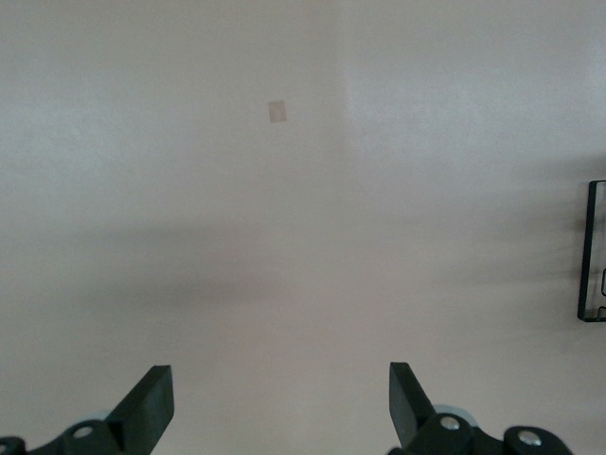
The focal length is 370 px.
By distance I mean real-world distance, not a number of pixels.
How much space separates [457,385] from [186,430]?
1.529 ft

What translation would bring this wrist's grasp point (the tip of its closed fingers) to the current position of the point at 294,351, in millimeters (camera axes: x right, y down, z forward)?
(-9, 132, 432)

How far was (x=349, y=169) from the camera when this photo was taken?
54.6 centimetres

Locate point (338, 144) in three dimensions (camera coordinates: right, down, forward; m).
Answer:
(0.048, -0.128, 0.540)

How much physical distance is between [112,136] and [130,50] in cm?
12.4

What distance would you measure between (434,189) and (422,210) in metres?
0.037

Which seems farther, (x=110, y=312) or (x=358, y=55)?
(x=110, y=312)

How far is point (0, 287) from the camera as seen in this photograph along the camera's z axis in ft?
1.872

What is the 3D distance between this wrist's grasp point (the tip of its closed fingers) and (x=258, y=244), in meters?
0.407

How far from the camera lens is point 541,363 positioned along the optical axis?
1.988ft

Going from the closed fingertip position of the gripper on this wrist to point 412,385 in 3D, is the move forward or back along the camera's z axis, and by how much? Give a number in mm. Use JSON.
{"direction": "back", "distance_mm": 37}

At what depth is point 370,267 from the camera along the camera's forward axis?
0.573m

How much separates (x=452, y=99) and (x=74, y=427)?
56.7cm

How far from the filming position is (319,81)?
0.524 m

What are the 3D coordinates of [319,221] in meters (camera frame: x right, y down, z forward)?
(0.021, -0.016, 0.559)

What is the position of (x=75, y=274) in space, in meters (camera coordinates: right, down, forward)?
(-0.360, 0.067, 0.569)

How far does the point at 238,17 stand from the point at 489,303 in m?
0.573

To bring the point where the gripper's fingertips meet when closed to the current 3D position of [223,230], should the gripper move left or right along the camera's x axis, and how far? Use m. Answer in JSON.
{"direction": "left", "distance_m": 0.115}

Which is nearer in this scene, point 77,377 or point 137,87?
point 137,87

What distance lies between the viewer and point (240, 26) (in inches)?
20.06

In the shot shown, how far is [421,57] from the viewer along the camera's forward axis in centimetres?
52.0

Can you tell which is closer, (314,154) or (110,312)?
(314,154)

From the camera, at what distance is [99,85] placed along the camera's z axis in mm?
521

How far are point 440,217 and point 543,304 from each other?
22.7 centimetres

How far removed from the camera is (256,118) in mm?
532
